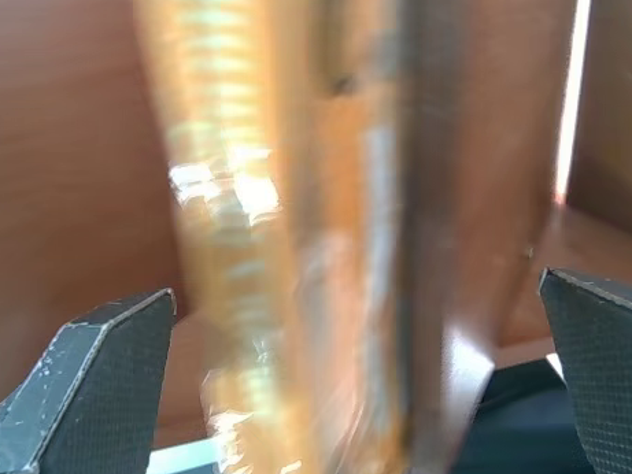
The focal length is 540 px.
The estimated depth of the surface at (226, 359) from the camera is 105 millimeters.
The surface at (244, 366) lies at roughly 103 millimeters from the camera.
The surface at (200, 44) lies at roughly 85 millimeters from the camera.
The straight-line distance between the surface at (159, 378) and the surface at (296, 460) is 34 millimeters.
